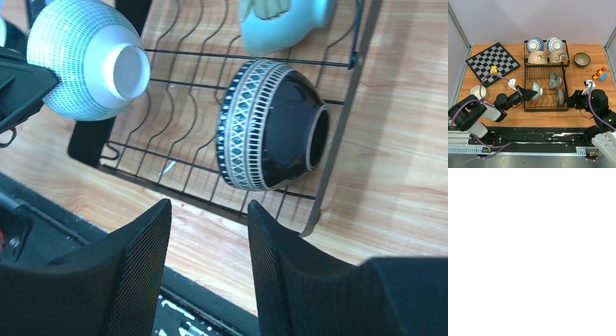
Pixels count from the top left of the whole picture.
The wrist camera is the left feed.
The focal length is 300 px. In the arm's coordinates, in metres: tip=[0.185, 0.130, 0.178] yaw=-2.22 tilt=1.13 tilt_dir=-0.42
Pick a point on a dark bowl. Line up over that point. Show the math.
Dark bowl: at (272, 126)
Spot straight below the gripper: (289, 218)
Offset right in the image ~ 0.017 m, ignoring height (the point only appears left of the landing spot because of the viewpoint)
Offset up in the image ~ 0.058 m
Image right, in the arm's axes = (cos(yaw), sin(yaw)) = (cos(-2.22), sin(-2.22)) = (-0.605, -0.797)
Image up, in the arm's axes = (-sin(yaw), cos(yaw)) = (0.797, -0.605)
Move = offset right * image right + offset up * image up = 0.017 * (-0.605, -0.797) + 0.058 * (0.797, -0.605) = (0.036, -0.049) m
New position = tip + move = (0.185, 0.130) + (0.036, -0.049) = (0.221, 0.081) m
Distance to move = sqrt(0.036**2 + (-0.049)**2) = 0.061 m
Already lined up (within 0.02 m)? 0.061 >= 0.02, so no
